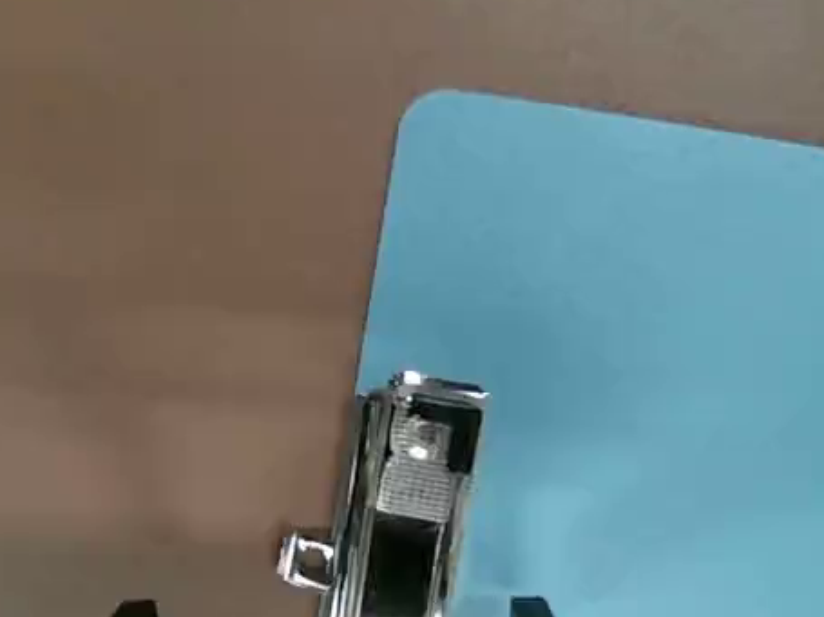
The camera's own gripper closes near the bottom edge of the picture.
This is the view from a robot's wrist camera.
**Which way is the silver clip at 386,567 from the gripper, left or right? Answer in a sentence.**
To center on the silver clip at 386,567, the arm must translate right.

